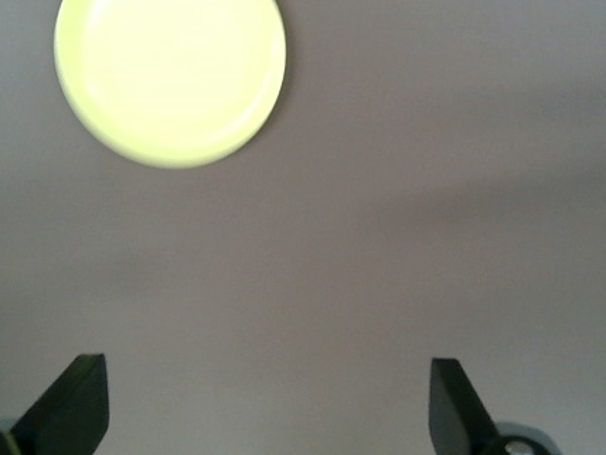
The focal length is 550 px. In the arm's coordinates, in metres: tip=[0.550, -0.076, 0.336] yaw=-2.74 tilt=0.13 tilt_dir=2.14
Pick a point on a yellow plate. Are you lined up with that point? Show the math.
Yellow plate: pixel (170, 31)
Where the gripper would land: (286, 150)
Error right in the image ≈ -0.094 m
Error up in the image ≈ 0.102 m
Image right, in the arm's axes = (cos(yaw), sin(yaw)) = (cos(-2.74), sin(-2.74)) = (-0.920, -0.391)
Image up, in the arm's axes = (-sin(yaw), cos(yaw)) = (0.391, -0.920)
Move = error right × image right + error up × image up = -0.094 × (-0.920, -0.391) + 0.102 × (0.391, -0.920) = (0.126, -0.057) m
Goal = tip + move = (0.550, -0.076) + (0.126, -0.057) = (0.676, -0.133) m
Distance to move = √(0.126² + (-0.057)²) = 0.138 m
Lined up (within 0.02 m)? 0.138 ≥ 0.02, so no
